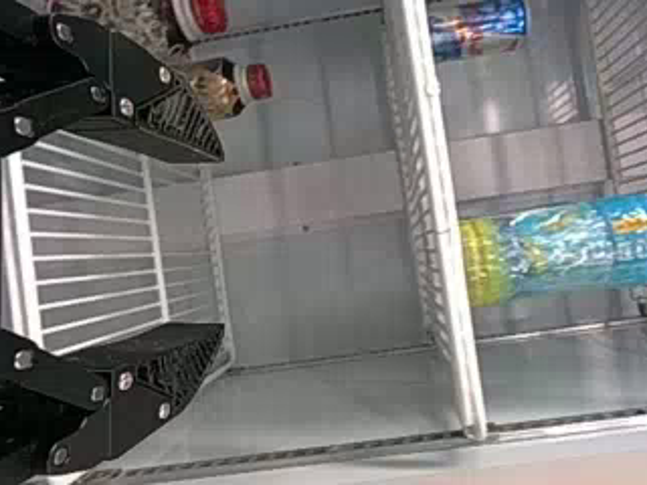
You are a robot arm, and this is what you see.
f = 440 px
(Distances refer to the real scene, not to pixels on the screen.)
Prompt: Can you measure the spot at pixel (356, 435) to the spot at pixel (215, 47)? Use a full sentence.
Response: The spot at pixel (356, 435) and the spot at pixel (215, 47) are 0.561 metres apart.

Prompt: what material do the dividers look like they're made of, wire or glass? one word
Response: Wire

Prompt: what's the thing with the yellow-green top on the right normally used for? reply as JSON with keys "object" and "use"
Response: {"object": "bottle", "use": "holding a drink"}

Prompt: If I'm looking through this camera, how far away is the spot at pixel (356, 435)? Use a full sentence.
Response: In this image, the depth of the spot at pixel (356, 435) is roughly 0.338 metres.

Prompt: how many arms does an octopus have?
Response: An octopus has eight arms.

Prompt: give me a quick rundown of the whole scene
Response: A black two-fingered gripper reaches in from the left over a light-coloured compartment split up by white wire dividers. The middle section is mostly empty, with red-capped containers at the upper left. On the right there's a blue can at the top and a blue bottle with a yellow-green top below it.

